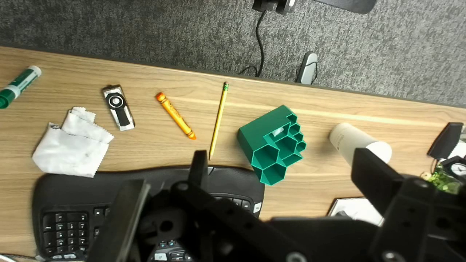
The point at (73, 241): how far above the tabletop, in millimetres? 43 millimetres
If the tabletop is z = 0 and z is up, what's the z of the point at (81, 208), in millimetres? 28 millimetres
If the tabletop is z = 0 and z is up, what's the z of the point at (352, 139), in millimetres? 70 millimetres
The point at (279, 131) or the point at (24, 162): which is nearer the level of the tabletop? The point at (24, 162)
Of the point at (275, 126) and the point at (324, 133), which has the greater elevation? The point at (275, 126)
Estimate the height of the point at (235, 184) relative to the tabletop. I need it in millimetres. 21 millimetres
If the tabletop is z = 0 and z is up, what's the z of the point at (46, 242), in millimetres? 43 millimetres
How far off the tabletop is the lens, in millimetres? 450 millimetres
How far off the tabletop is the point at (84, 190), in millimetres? 19 millimetres
